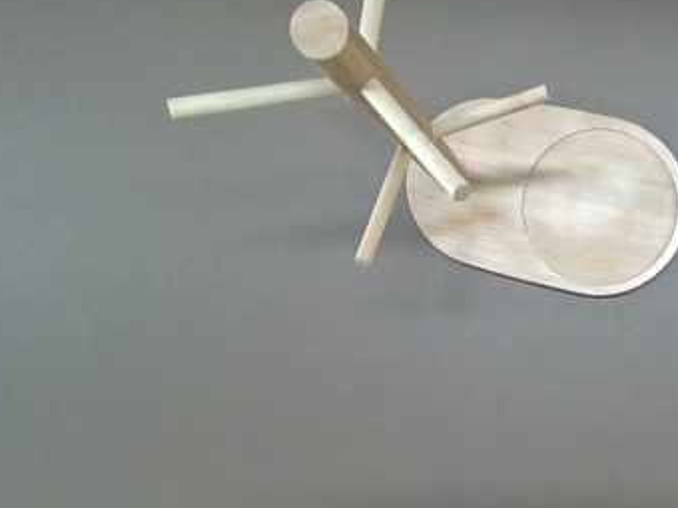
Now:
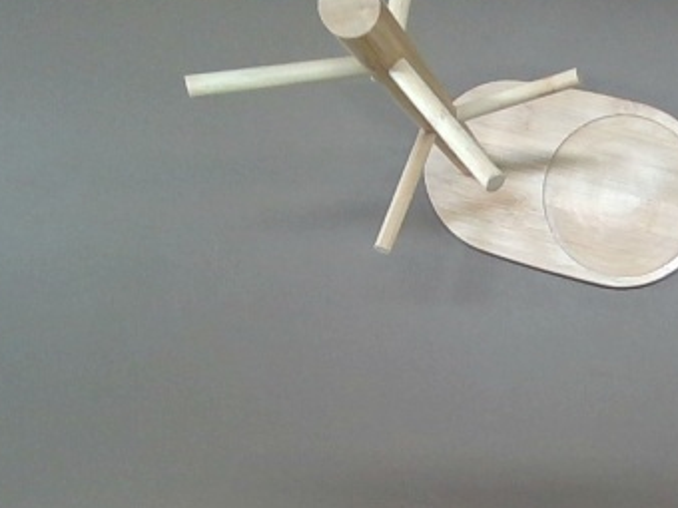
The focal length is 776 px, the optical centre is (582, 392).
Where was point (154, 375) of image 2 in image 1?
[148, 392]
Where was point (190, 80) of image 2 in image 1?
[173, 103]
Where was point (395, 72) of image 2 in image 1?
[367, 91]
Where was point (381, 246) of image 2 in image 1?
[362, 259]
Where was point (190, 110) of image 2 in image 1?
[176, 132]
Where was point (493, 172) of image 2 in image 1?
[459, 185]
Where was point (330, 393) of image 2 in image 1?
[319, 405]
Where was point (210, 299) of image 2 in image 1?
[201, 317]
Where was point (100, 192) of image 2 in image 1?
[93, 215]
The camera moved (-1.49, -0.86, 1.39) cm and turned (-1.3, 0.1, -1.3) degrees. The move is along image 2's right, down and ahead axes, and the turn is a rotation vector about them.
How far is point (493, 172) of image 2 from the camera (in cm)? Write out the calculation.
Match in image 1: (459, 185)
Lens distortion: small
Corrected for the turn = (459, 185) rotated by (1.3, -0.1, 1.3) degrees = (462, 163)
Parallax in x = 462 - 493 = -31 px
Pixels from centre = 462 - 582 = -120 px
Depth = (focal length · move right - pixels from centre · move ahead) / parallax = (776 · (-1.49) - (-120) · 1.39) / (-31) = (-1156.24 - (-166.8)) / (-31) = -989.44 / (-31) = 31.9 cm
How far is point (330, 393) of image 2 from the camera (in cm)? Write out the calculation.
Match in image 1: (319, 405)
Lens distortion: small
Corrected for the turn = (319, 405) rotated by (1.3, -0.1, 1.3) degrees = (317, 381)
Parallax in x = 317 - 330 = -13 px
Pixels from centre = 317 - 582 = -265 px
Depth = (focal length · move right - pixels from centre · move ahead) / parallax = (776 · (-1.49) - (-265) · 1.39) / (-13) = (-1156.24 - (-368.35)) / (-13) = -787.89 / (-13) = 60.6 cm
